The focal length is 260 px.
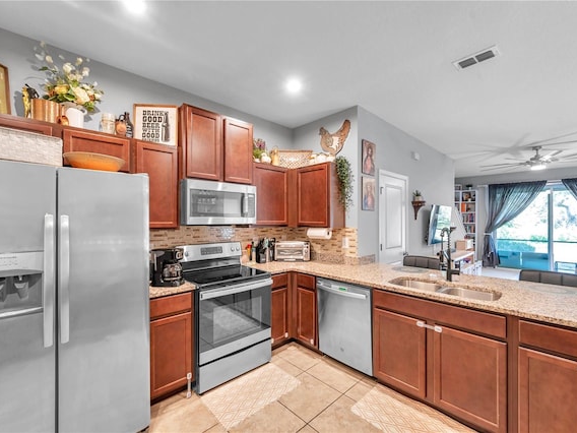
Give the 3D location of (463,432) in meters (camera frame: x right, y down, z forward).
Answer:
(1.20, 1.48, 1.80)

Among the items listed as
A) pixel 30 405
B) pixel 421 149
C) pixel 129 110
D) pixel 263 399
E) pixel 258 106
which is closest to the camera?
pixel 30 405

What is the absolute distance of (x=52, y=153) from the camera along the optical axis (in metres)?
1.60

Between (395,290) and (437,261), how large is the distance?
4.05 ft

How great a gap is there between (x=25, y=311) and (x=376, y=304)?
2.36 m

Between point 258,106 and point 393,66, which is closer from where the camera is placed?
point 393,66

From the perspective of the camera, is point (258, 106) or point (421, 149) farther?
point (421, 149)

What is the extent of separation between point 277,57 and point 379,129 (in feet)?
6.14

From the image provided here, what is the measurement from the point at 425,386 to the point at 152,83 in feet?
11.9

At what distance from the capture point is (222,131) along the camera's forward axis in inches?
107

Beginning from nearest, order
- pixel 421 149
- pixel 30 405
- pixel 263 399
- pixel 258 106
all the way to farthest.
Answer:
pixel 30 405
pixel 263 399
pixel 258 106
pixel 421 149

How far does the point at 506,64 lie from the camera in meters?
2.32

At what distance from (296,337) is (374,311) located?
110 cm

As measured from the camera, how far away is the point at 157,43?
6.84ft

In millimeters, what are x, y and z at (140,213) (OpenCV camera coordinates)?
(-993, -17, 1764)

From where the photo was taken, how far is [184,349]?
2.14 metres

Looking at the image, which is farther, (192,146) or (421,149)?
(421,149)

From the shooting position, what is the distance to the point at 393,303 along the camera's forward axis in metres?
2.20

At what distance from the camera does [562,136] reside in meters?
4.20

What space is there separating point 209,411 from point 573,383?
2.29 metres

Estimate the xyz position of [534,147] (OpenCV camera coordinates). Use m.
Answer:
(4.43, -1.23, 4.72)

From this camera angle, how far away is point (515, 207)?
7.27m

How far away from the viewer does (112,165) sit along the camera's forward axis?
1812 mm
